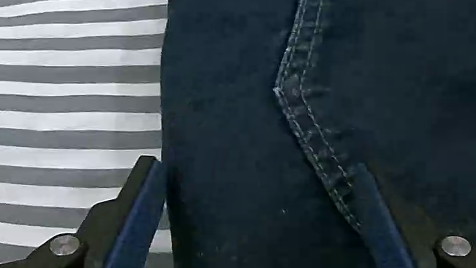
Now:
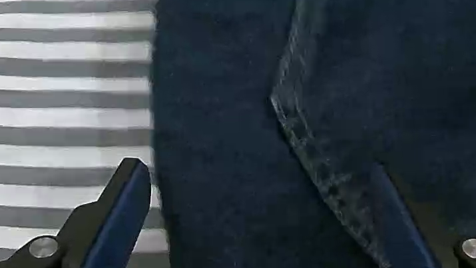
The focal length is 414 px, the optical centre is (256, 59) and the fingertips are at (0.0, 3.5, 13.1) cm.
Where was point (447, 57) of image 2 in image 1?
[456, 41]
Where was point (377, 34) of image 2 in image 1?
[382, 22]
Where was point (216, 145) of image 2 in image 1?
[224, 141]
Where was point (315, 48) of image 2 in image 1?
[320, 40]
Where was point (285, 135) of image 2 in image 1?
[291, 128]
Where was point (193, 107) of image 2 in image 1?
[202, 105]
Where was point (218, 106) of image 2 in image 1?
[226, 103]
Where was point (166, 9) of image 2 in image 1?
[176, 12]
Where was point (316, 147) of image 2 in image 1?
[322, 140]
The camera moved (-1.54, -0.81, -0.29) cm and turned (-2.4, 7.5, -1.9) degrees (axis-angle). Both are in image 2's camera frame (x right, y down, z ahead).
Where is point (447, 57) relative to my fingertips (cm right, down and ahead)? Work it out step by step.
Match in image 1: (456, 41)
Lens distortion: too large to triangulate
Estimated depth ≈ 16.9 cm
Right of the camera ≈ 8.4 cm
Down from the camera ≈ -0.1 cm
Offset = (right, down, depth) - fingertips = (8.4, -0.1, 16.9) - (0.0, 3.5, 13.1) = (8.4, -3.6, 3.8) cm
Between the fingers? no
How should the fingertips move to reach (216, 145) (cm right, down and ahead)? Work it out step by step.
Match in image 1: (224, 141)
Lens distortion: small
Corrected for the turn = (224, 141) rotated by (2.4, -7.5, 1.9) degrees = (167, 122)
Parallax in x = 167 - 216 = -49 px
Pixels from centre = 167 - 256 = -89 px
Depth = (focal length * move right - pixels from centre * move ahead) / parallax = (414 * (-1.54) - (-89) * (-0.29)) / (-49) = (-637.56 - 25.81) / (-49) = -663.37 / (-49) = 13.5 cm
Right of the camera = (x - centre x) * depth / focal length = (216 - 256) * 13.5 / 414 = -1.3 cm
Down from the camera = (y - centre y) * depth / focal length = (145 - 59) * 13.5 / 414 = 2.8 cm
Offset = (right, down, depth) - fingertips = (-1.3, 2.8, 13.5) - (0.0, 3.5, 13.1) = (-1.3, -0.7, 0.4) cm
Between the fingers? maybe
